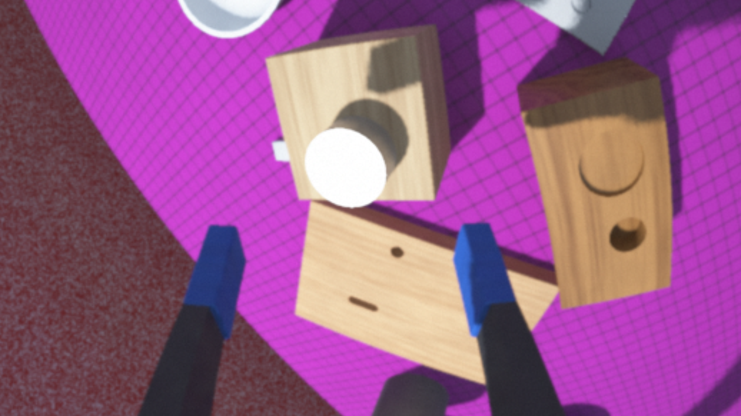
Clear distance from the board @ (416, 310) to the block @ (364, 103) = 1.2 in
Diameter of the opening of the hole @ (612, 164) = 1.3 in
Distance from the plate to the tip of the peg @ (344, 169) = 0.7 in
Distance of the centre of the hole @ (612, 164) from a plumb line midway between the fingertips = 3.8 in
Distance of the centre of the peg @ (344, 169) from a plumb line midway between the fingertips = 0.8 in
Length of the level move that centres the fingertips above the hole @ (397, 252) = 3.5 in
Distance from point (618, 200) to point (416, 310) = 6.5 in
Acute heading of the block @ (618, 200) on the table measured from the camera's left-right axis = 67°
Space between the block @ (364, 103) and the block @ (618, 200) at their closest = 1.6 in
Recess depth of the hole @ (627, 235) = 0.5 in
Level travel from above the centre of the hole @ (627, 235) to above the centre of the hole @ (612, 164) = 1.6 in
